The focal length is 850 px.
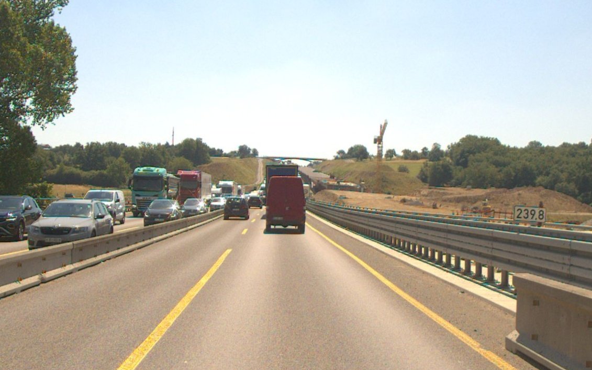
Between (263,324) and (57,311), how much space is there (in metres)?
3.02

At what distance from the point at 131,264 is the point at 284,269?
146 inches

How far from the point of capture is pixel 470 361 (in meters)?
8.45

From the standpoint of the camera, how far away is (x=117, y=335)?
371 inches

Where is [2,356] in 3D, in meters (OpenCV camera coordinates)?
(-2.88, 1.60, 8.20)

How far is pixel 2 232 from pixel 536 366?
2422cm

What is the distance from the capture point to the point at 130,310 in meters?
11.6

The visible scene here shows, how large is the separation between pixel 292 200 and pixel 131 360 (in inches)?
1281

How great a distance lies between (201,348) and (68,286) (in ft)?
22.2

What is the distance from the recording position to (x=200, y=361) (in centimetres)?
815

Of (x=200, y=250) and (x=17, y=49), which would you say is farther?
(x=17, y=49)

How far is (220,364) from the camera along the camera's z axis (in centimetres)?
800

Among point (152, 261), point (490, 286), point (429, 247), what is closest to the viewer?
point (490, 286)

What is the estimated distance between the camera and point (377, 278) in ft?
57.2

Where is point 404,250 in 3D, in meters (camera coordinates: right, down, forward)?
(3.27, 1.89, 25.49)

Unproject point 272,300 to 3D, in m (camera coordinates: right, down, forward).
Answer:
(-0.37, 1.73, 13.21)

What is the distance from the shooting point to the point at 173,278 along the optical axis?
54.4 feet

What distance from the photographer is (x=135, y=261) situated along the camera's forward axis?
67.8ft

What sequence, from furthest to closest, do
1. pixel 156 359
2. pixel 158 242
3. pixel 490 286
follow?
pixel 158 242 > pixel 490 286 > pixel 156 359

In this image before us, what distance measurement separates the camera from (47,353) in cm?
835

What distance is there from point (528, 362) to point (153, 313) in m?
5.23

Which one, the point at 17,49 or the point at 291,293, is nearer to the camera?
the point at 291,293

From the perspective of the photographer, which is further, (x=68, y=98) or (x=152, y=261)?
(x=68, y=98)
